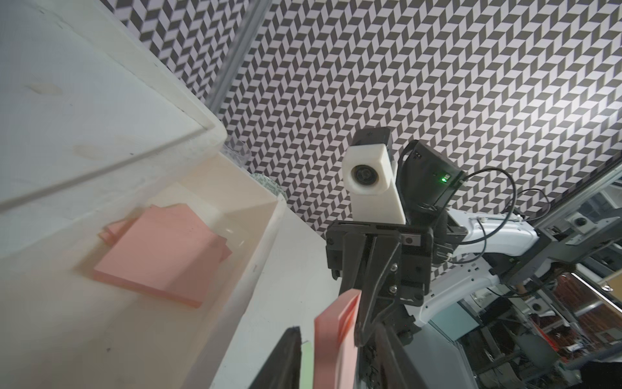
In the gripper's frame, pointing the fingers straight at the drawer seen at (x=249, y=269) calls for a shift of 0.070 metres left and 0.040 metres down.
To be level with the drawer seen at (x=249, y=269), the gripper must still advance 0.083 metres.
